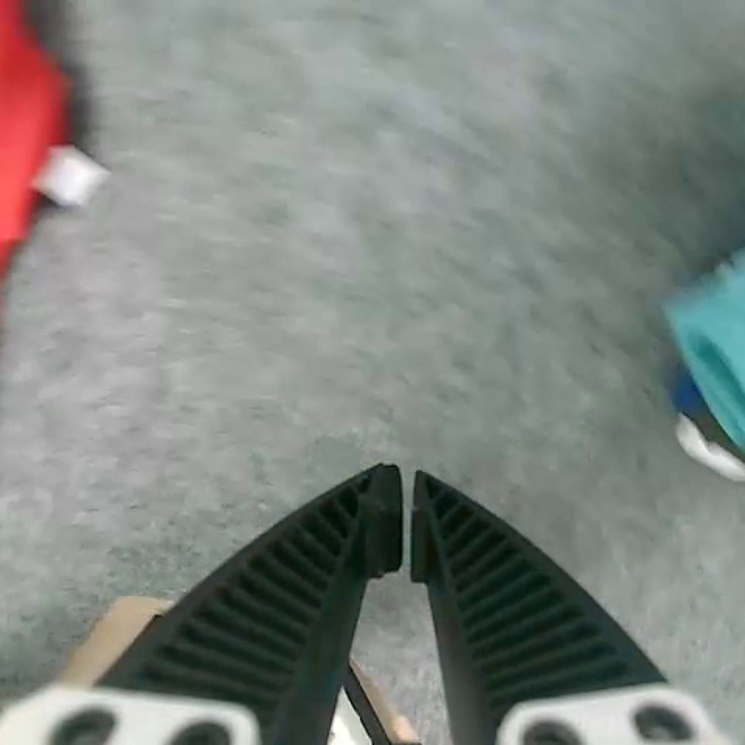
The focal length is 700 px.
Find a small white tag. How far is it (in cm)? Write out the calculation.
Position in the image: (69, 180)
Edges: (53, 202), (85, 153)
Apparent size = √((85 - 53)² + (202 - 153)²) = 59 px
True size ≈ 1.9 cm
Distance from the camera = focal length · true size / apparent size = 700 · 1.9 / 59 = 22.5 cm
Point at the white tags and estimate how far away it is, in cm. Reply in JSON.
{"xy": [711, 449], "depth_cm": 23.3}
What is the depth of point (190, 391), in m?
0.239
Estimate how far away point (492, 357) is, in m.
0.240
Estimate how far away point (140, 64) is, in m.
0.209
